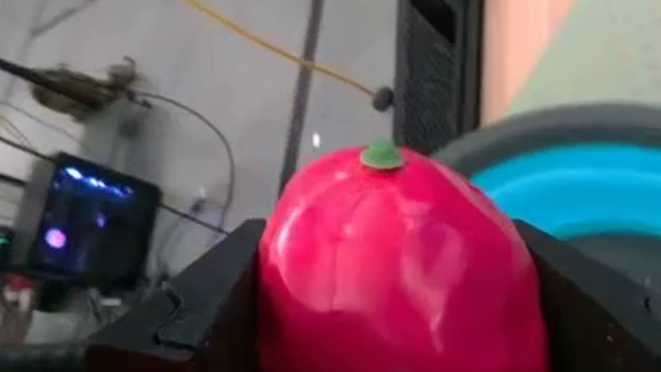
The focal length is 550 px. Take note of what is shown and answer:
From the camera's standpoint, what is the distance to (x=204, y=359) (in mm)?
66

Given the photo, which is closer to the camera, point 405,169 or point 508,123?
point 405,169

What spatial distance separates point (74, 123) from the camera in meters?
3.154

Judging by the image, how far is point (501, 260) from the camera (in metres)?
0.084

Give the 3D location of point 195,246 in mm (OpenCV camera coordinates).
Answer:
(-538, 239, 2241)

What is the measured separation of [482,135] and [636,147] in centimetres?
5.6

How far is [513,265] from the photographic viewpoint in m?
0.085

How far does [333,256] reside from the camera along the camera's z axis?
81mm

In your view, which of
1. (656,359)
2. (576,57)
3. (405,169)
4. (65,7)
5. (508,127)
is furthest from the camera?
(65,7)

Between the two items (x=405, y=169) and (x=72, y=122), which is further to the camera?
(x=72, y=122)

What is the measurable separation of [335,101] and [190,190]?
820 millimetres

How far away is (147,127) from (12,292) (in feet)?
3.178

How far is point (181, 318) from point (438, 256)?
36 millimetres

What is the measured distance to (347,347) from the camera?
77 millimetres

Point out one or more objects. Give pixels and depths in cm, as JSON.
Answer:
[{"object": "longer red-orange fruit", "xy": [397, 292], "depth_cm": 7.7}]

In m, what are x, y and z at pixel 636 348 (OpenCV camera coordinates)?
(0.037, 0.020, 0.067)

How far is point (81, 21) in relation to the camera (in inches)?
159.99

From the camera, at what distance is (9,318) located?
2.450 metres
